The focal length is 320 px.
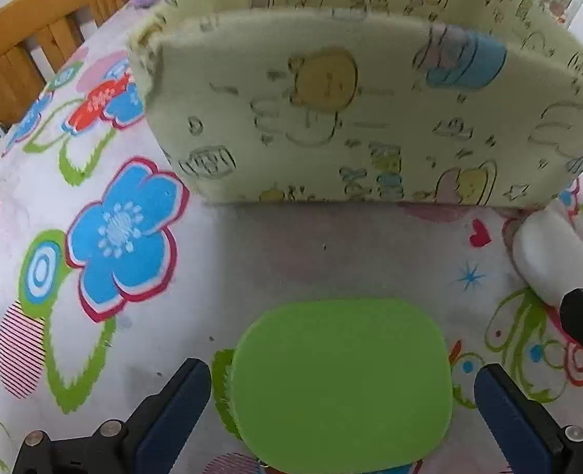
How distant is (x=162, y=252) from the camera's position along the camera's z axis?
0.152 metres

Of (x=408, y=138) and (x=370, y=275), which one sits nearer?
(x=408, y=138)

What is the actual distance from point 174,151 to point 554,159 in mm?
163

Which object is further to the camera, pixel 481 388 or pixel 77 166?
pixel 77 166

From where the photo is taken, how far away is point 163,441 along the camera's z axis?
0.232 ft

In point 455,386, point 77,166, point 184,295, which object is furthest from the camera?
point 77,166

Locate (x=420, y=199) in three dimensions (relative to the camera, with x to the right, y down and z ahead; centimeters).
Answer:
(6.2, -1.9, 14.5)

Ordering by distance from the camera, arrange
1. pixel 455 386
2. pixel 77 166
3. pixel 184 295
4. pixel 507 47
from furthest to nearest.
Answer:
pixel 77 166
pixel 184 295
pixel 455 386
pixel 507 47

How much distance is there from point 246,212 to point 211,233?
0.80 inches

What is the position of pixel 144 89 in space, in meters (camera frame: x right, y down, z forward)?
(-0.048, -0.047, 0.086)

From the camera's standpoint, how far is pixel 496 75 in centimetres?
7.4

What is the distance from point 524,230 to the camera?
13.1cm

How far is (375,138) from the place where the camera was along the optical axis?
0.109 metres

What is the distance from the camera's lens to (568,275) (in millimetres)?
118

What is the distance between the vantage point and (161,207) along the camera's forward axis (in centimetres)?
16.4

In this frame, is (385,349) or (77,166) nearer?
(385,349)

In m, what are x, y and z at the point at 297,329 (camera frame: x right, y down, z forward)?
(0.002, 0.037, 0.125)

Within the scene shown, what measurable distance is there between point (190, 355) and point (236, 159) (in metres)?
0.085

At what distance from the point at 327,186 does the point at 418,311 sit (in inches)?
2.67

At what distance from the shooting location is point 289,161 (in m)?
0.125

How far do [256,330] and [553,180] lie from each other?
0.524 ft

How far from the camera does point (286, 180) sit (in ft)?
0.447

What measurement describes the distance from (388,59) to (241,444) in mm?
148
